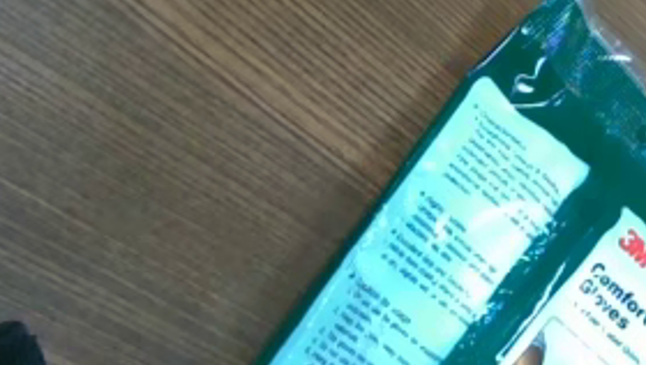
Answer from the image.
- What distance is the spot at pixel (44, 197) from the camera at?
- Roughly 22.2 centimeters.
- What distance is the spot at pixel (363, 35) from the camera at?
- Roughly 24.0 centimeters.
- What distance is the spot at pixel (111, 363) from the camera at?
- Roughly 23.3 centimeters.
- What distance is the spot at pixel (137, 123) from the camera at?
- Roughly 22.6 centimeters.
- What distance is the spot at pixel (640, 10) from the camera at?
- Roughly 26.7 centimeters.
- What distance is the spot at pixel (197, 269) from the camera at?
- Roughly 23.6 centimeters.
